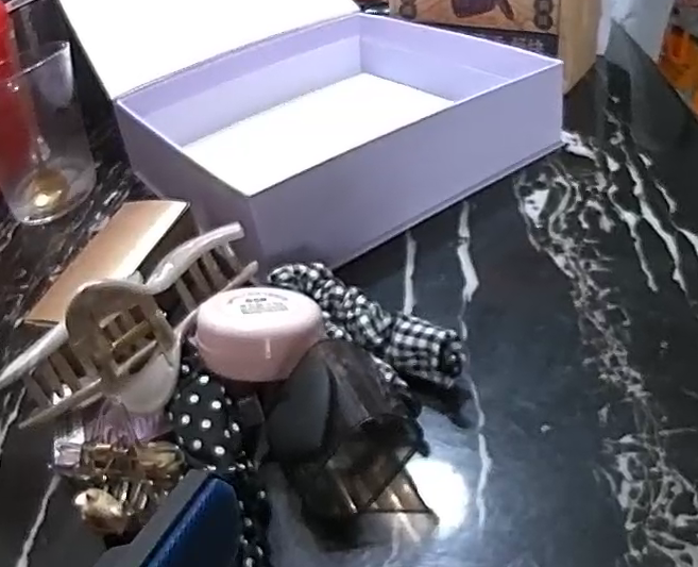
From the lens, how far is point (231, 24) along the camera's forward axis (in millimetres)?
488

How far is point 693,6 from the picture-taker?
1.886m

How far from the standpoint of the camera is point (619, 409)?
0.754ft

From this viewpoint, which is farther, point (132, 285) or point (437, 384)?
point (437, 384)

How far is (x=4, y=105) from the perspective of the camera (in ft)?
1.230

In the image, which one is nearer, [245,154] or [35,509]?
[35,509]

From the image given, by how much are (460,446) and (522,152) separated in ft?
0.696

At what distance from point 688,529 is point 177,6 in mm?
503

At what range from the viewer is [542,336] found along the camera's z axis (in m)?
0.269

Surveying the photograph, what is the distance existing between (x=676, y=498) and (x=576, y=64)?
36.7cm

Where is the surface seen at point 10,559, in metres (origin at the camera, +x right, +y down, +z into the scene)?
(-0.142, 0.106, 0.221)

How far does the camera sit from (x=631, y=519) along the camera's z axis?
0.192 meters

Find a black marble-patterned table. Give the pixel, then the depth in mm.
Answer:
[629, 302], 275 mm

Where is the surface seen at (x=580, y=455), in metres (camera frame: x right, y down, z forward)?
(0.081, 0.062, 0.218)

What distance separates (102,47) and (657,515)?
1.559ft

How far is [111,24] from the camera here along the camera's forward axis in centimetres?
47.2

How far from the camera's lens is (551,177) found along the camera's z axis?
1.224 feet

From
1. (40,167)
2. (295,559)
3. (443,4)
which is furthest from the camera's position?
(443,4)
